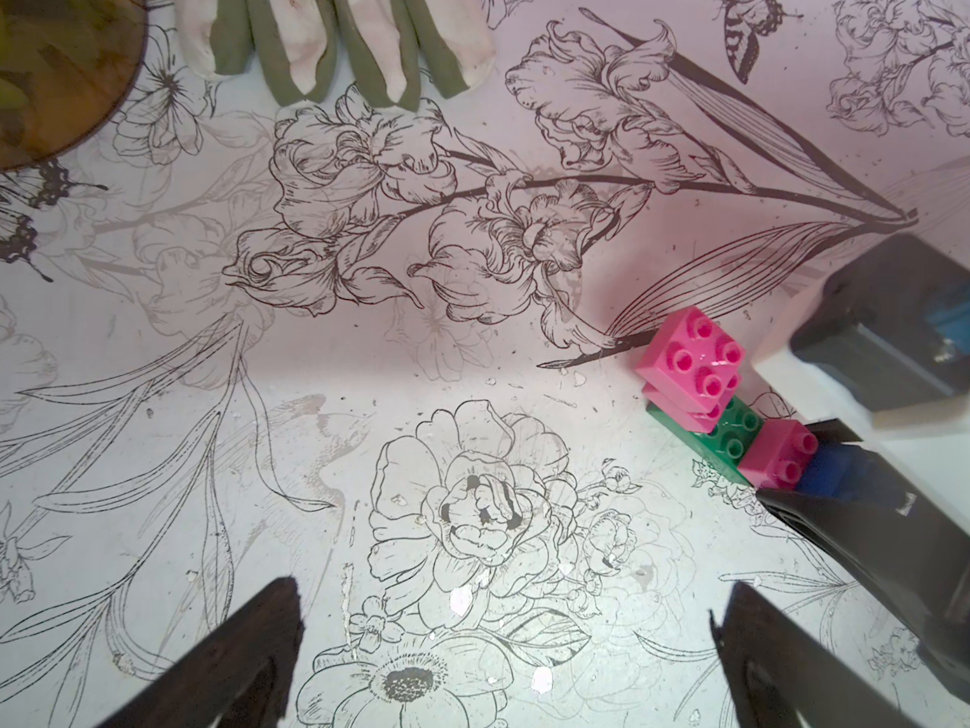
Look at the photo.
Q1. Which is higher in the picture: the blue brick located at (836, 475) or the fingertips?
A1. the blue brick located at (836, 475)

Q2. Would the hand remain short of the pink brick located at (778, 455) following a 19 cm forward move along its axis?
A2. no

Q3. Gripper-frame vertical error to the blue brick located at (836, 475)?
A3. down 3.5 cm

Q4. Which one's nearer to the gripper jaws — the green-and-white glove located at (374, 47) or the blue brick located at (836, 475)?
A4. blue brick

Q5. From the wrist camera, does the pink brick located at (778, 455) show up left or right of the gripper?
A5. right

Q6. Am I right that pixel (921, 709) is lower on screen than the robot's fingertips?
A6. yes

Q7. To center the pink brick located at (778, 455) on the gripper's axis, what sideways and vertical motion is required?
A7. right 12.5 cm / down 3.9 cm

